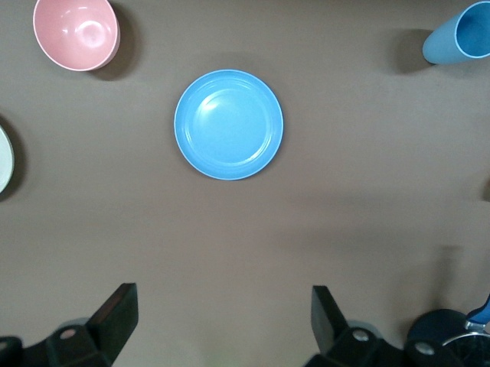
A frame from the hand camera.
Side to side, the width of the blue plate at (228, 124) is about 20.0 cm.
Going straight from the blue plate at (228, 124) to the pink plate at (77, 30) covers 31.0 cm.
